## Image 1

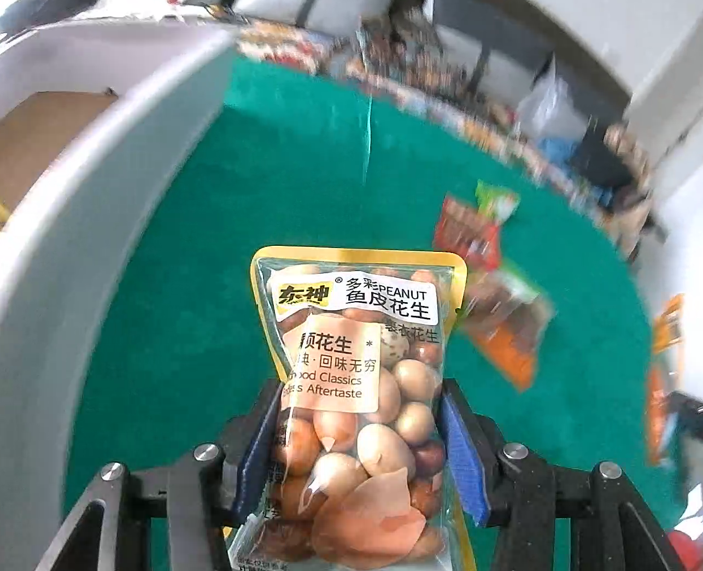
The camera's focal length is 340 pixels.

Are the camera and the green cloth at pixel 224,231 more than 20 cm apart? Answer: yes
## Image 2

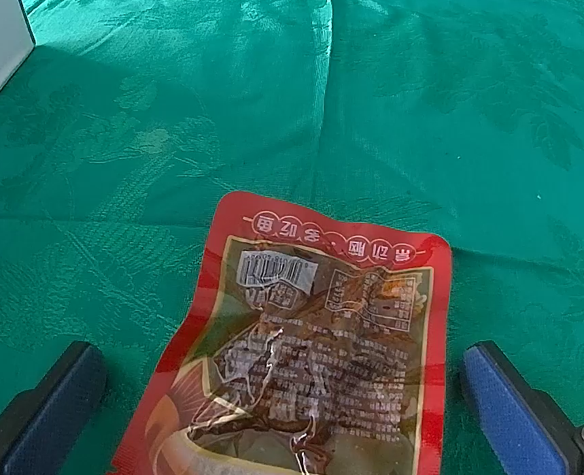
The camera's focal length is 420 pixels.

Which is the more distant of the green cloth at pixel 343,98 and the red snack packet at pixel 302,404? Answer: the green cloth
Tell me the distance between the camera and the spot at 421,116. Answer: 17.1 cm
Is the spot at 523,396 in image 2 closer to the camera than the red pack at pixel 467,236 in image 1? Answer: yes
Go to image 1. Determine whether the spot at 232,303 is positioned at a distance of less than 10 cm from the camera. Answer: no
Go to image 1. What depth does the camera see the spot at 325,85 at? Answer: 48.2 cm
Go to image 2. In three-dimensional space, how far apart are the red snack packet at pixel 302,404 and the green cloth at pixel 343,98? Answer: 13.1 cm
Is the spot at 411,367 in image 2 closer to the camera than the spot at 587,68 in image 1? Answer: yes
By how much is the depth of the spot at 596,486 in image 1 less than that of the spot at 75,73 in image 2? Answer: 13.8 cm
